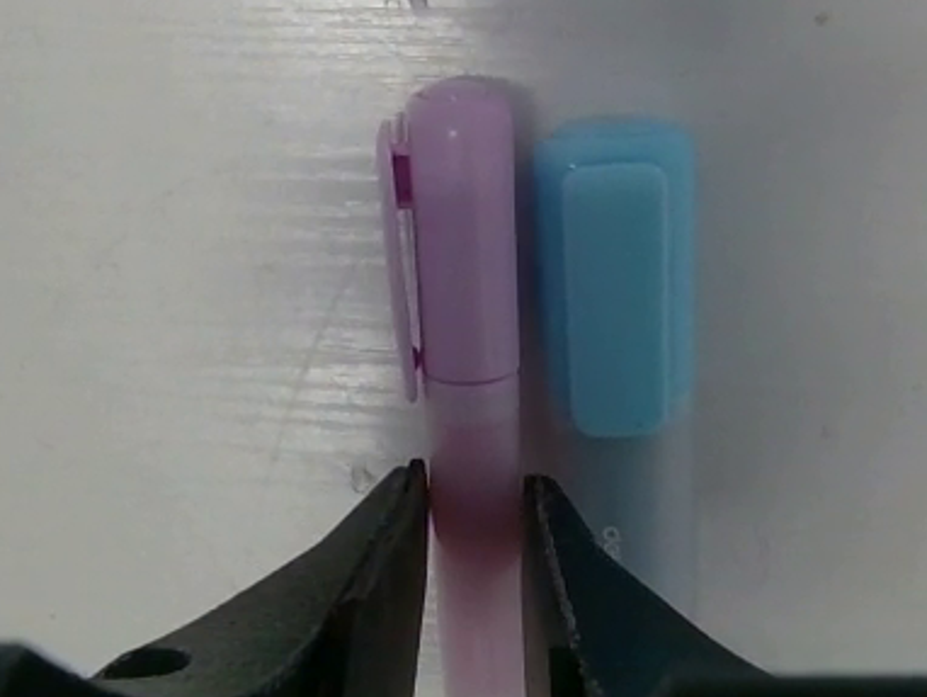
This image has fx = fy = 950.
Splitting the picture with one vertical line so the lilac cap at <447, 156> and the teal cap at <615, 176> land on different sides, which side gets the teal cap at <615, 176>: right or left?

Right

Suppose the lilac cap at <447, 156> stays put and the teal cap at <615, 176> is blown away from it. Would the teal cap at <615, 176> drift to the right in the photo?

Yes

